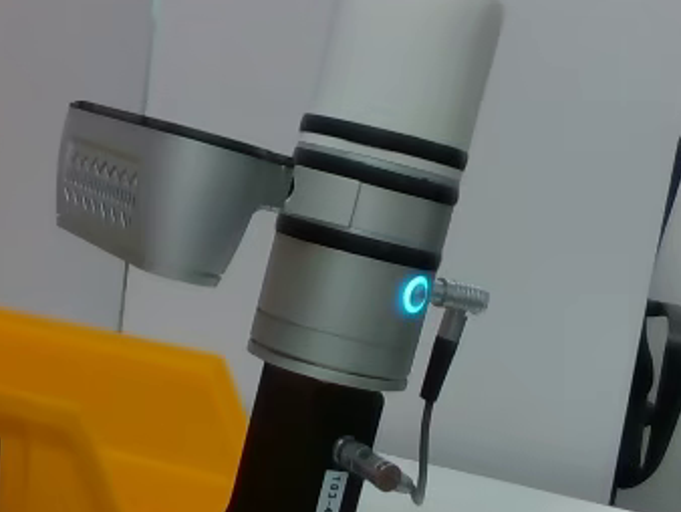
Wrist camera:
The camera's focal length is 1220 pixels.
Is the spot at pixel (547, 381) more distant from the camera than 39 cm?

yes

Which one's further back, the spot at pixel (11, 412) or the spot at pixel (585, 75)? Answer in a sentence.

The spot at pixel (585, 75) is deeper.

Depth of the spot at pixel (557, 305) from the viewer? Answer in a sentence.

That's 90.9 cm.

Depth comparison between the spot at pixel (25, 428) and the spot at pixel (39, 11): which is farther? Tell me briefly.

The spot at pixel (39, 11), I'd say.

